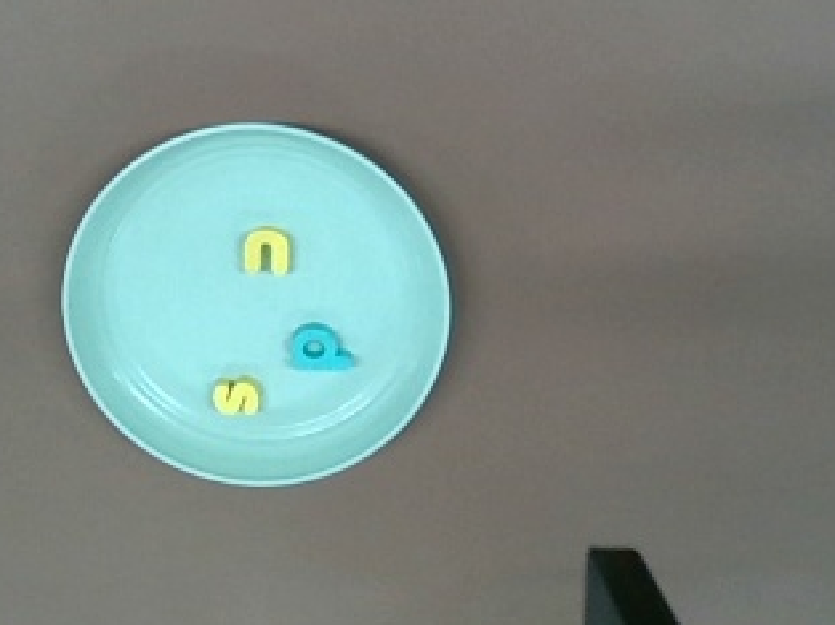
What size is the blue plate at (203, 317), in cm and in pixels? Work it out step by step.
Actual size ~ 19.6 cm
Edges: (123, 171), (390, 438)
Apparent size = sqrt((390 - 123)**2 + (438 - 171)**2) = 378 px
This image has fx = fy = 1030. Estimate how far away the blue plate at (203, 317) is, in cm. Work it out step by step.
Depth = focal length * actual size / apparent size = 1030 * 19.6 / 378 = 53.4 cm
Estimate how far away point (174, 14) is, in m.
0.510
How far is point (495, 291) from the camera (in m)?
0.546
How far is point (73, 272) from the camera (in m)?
0.522
